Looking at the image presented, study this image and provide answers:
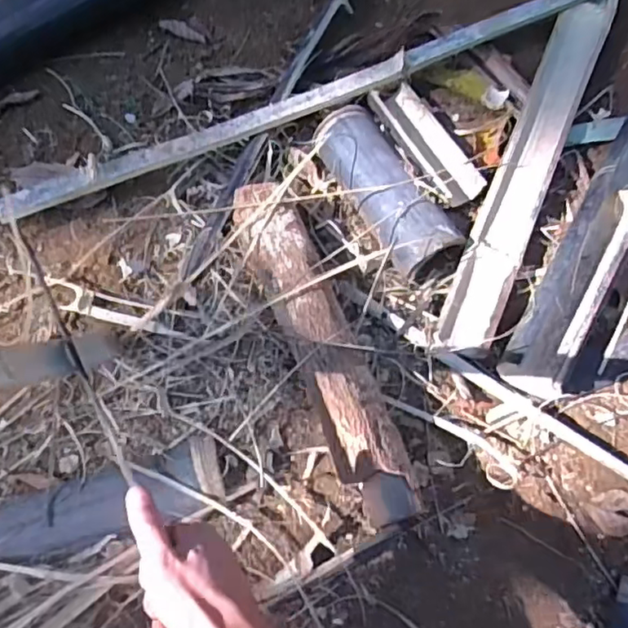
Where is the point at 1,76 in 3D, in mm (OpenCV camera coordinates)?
(-447, -340, 866)

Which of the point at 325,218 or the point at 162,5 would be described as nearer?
the point at 325,218

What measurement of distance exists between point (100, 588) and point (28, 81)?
28.15 inches

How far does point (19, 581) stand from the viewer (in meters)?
0.622

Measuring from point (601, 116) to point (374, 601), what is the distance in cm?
70.3

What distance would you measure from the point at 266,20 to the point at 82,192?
0.422 m

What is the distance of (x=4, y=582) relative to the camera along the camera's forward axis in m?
0.625

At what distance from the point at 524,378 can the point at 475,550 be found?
200 millimetres

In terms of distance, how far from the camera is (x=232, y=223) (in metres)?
0.776

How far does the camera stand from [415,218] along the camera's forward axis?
74.7 centimetres

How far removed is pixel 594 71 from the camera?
0.864m

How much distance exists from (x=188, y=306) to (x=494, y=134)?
48.2 centimetres

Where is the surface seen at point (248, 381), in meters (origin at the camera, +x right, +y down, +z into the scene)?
(-0.076, 0.078, 0.704)

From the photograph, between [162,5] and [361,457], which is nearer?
[361,457]

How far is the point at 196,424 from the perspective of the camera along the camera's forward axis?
69.3 cm

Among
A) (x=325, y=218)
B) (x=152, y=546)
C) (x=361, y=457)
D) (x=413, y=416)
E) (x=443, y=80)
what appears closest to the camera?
(x=152, y=546)

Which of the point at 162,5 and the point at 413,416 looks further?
the point at 162,5

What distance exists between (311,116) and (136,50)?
1.018ft

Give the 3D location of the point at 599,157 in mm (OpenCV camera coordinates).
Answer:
(394, -216, 836)

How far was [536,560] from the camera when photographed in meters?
0.660

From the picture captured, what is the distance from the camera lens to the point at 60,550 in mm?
635

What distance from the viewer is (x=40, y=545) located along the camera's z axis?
0.631m

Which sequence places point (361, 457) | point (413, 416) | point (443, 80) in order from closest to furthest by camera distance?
1. point (361, 457)
2. point (413, 416)
3. point (443, 80)
